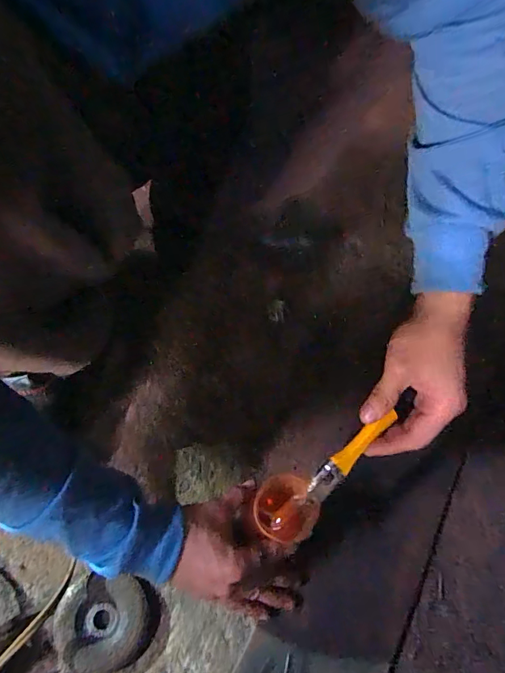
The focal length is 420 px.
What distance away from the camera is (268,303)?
0.561m

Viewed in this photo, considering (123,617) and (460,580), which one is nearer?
(123,617)

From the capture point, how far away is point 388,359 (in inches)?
13.62

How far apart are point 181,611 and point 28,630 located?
5.28 inches

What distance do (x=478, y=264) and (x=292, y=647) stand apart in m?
0.370

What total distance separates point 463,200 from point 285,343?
27.6cm

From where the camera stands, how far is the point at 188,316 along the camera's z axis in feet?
1.727

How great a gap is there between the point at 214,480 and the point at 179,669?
0.175 meters

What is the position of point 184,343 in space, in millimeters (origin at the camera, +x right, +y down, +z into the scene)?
(-84, 10, 520)

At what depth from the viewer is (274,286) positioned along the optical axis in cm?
56.5

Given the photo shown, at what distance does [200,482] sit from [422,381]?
0.836ft

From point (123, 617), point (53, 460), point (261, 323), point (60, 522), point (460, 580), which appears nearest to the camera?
point (60, 522)

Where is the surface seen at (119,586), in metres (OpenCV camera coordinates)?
(-0.128, 0.241, 0.384)

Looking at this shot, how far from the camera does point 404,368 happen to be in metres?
0.336

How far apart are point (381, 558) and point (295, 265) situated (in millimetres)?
363

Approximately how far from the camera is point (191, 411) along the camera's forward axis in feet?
1.613

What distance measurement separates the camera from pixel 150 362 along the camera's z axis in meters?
0.507

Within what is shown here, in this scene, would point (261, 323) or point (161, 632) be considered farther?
point (261, 323)

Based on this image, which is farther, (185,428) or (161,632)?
(185,428)

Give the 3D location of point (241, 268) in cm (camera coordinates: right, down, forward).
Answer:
(-1.5, -8.6, 55.4)

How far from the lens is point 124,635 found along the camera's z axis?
1.207 feet

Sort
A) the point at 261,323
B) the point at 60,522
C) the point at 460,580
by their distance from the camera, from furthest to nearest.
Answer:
the point at 261,323
the point at 460,580
the point at 60,522

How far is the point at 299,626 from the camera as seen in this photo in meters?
0.379
